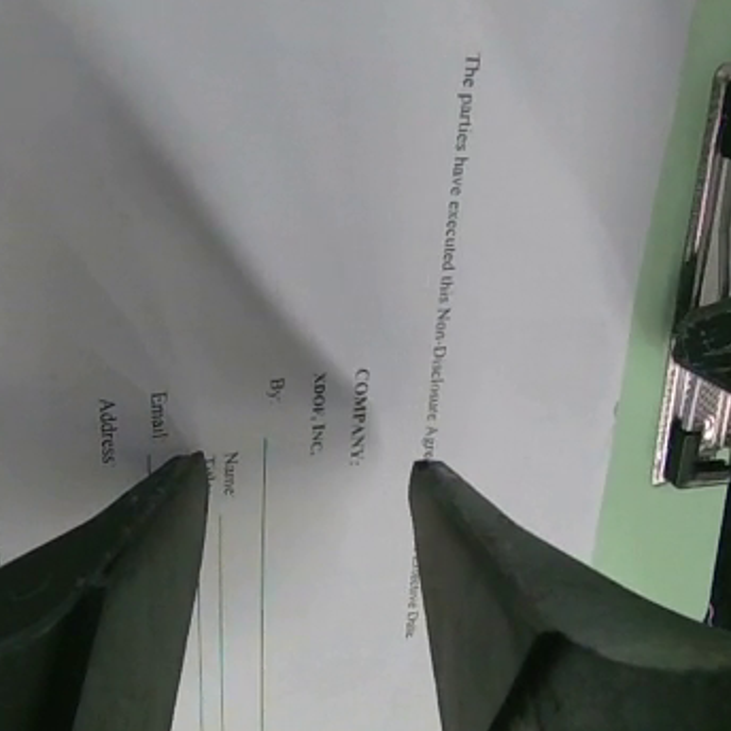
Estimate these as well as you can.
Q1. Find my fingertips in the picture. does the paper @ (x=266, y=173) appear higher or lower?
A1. higher

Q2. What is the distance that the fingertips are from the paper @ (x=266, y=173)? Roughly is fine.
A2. 5 cm

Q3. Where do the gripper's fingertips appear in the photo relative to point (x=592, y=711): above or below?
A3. above

